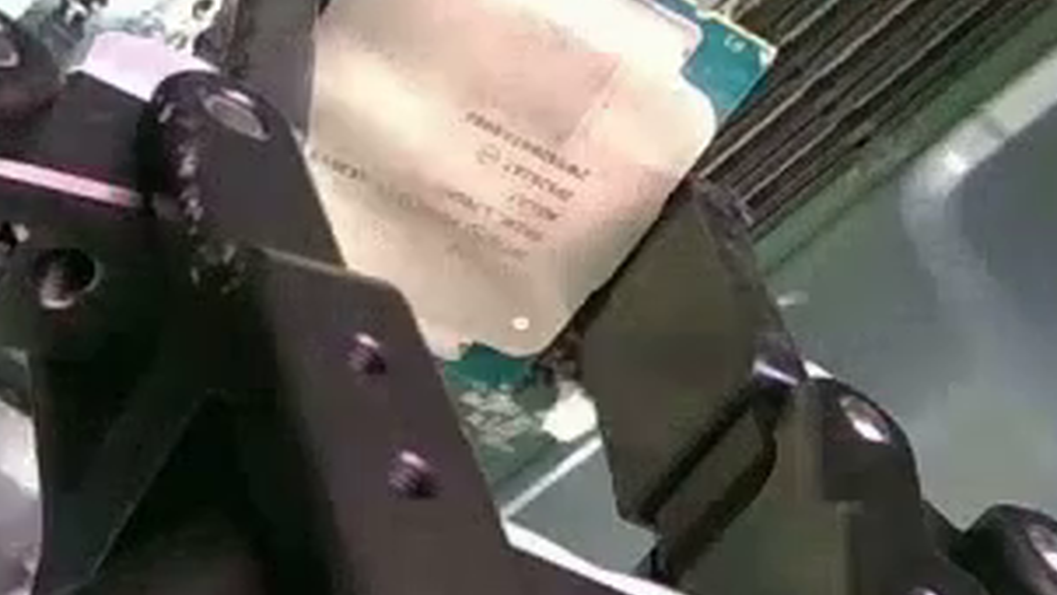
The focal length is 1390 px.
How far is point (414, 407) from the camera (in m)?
0.08
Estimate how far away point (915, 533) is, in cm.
10.3
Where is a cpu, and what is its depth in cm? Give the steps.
Pixel: (509, 173)
Edges: (315, 19), (652, 220)
Apparent size = sqrt((652 - 315)^2 + (220 - 19)^2) = 392 px
Actual size: about 4.3 cm
Depth = focal length * actual size / apparent size = 1390 * 4.3 / 392 = 15.2 cm
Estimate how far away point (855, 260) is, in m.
0.27
